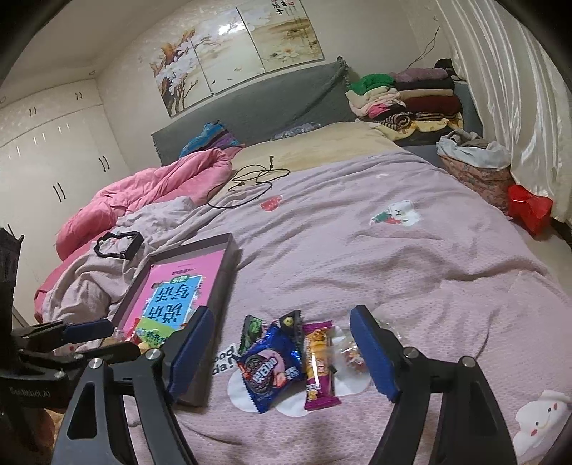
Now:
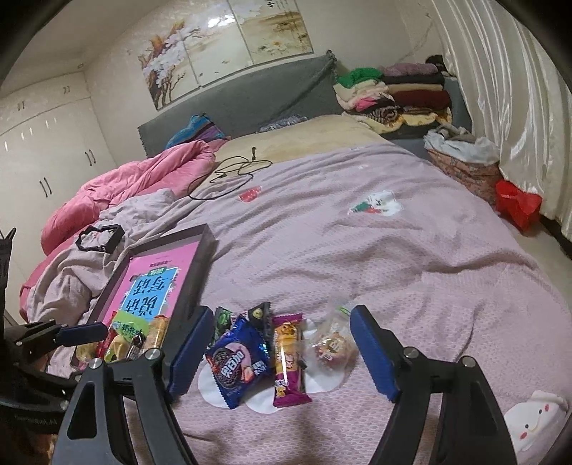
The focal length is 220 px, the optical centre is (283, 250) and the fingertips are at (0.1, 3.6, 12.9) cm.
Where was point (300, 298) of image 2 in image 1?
[329, 306]
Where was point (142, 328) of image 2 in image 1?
[167, 335]
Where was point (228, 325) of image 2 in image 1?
[259, 333]
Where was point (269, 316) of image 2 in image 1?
[299, 324]
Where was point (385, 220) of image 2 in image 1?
[406, 230]
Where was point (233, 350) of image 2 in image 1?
[266, 357]
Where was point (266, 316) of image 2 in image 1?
[297, 324]
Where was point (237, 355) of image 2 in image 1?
[270, 361]
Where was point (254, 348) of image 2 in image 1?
[286, 354]
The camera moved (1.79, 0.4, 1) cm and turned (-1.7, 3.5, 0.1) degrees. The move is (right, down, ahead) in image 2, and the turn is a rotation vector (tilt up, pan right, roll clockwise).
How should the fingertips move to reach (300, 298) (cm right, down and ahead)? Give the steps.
Same point in image 1: (329, 306)
Lens distortion: too large to triangulate
Depth ≈ 22.3 cm
Right of the camera = (x - centre x) * depth / focal length = (300 - 283) * 22.3 / 220 = 1.7 cm
Down from the camera = (y - centre y) * depth / focal length = (298 - 250) * 22.3 / 220 = 4.9 cm
From the fingertips = (right, down, depth) - fingertips = (1.7, 4.9, 22.3) - (0.1, 3.6, 12.9) = (1.6, 1.3, 9.4) cm
Between the fingers? no
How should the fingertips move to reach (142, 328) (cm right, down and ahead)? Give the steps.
Same point in image 1: (167, 335)
Lens distortion: too large to triangulate
Depth ≈ 24.3 cm
Right of the camera ≈ -19.5 cm
Down from the camera ≈ 10.7 cm
From the fingertips = (right, down, depth) - fingertips = (-19.5, 10.7, 24.3) - (0.1, 3.6, 12.9) = (-19.6, 7.1, 11.4) cm
Between the fingers? no
